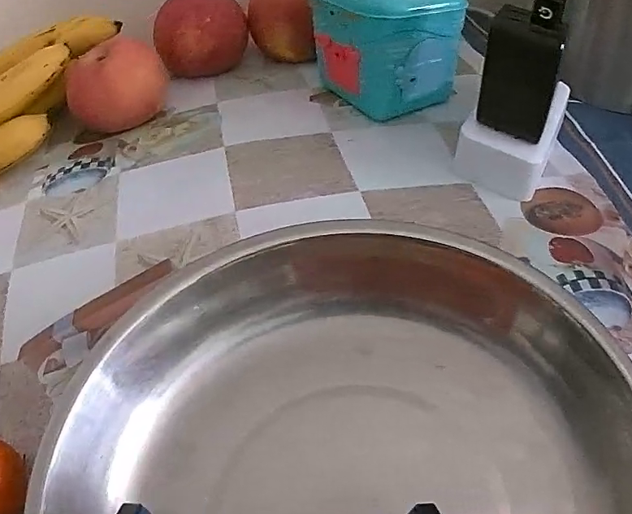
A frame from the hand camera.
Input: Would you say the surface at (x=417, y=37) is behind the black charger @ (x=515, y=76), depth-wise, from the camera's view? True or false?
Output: true
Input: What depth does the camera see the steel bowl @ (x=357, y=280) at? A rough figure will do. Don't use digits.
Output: twenty-one centimetres
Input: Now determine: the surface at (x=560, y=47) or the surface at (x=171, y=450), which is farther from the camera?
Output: the surface at (x=560, y=47)
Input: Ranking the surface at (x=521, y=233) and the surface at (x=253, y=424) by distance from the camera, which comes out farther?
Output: the surface at (x=521, y=233)
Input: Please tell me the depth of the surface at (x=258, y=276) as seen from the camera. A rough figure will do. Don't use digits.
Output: twenty centimetres
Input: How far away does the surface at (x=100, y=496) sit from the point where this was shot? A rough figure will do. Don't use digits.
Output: sixteen centimetres
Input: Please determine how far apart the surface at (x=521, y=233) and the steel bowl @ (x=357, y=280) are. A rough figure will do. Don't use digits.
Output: ten centimetres
